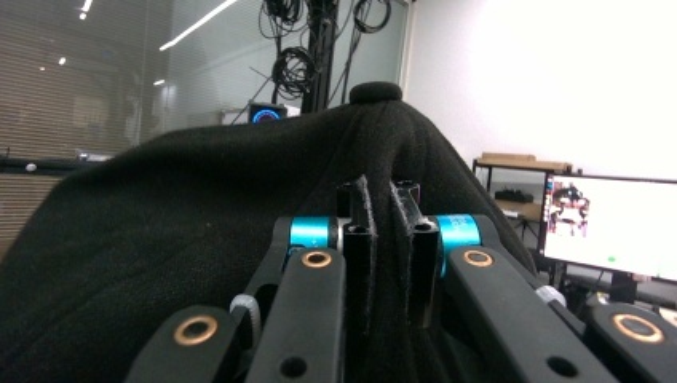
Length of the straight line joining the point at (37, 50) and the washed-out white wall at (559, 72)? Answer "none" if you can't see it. Roughly 3.42 metres.
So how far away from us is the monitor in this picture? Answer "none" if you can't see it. Roughly 1.32 metres.
